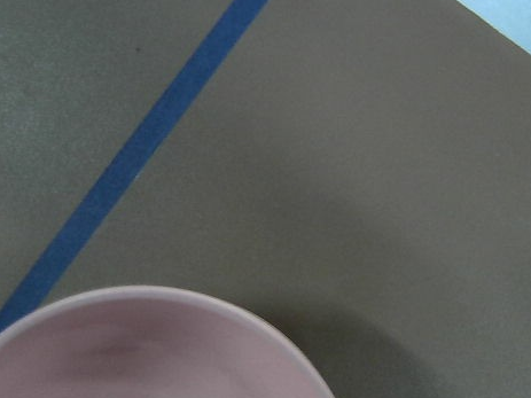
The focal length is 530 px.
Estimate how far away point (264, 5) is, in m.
0.191
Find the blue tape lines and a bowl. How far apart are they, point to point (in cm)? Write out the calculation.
Blue tape lines: at (159, 121), depth ≈ 19.0 cm
Bowl: at (137, 384), depth ≈ 18.5 cm
Difference across the image ≈ 9.3 cm
Depth difference = 19.0 − 18.5 = 0.5 cm
Straight-line distance = √(difference across the image² + depth difference²) = √(9.3² + 0.5²) = 9.3 cm
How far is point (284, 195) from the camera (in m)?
0.190
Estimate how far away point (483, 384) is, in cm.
19.0
